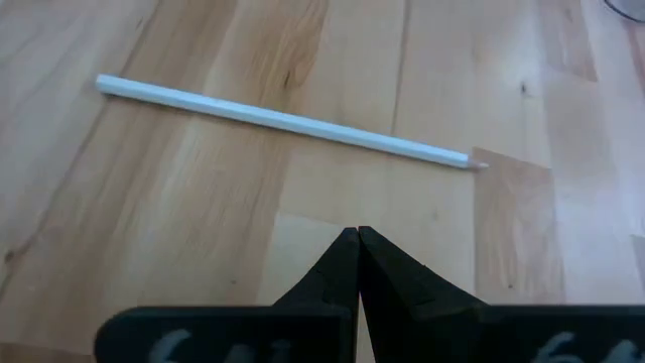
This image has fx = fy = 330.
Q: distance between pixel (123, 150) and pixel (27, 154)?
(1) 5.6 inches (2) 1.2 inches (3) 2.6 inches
(2) 1.2 inches

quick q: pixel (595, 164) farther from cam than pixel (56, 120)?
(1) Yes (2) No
(1) Yes

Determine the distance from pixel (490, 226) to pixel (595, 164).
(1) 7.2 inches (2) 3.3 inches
(2) 3.3 inches

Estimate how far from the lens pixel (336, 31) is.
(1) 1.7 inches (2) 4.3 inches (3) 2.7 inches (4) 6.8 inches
(4) 6.8 inches

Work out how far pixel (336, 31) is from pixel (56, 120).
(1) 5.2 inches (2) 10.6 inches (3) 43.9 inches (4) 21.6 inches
(1) 5.2 inches

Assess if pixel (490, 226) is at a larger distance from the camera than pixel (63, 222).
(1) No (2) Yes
(2) Yes

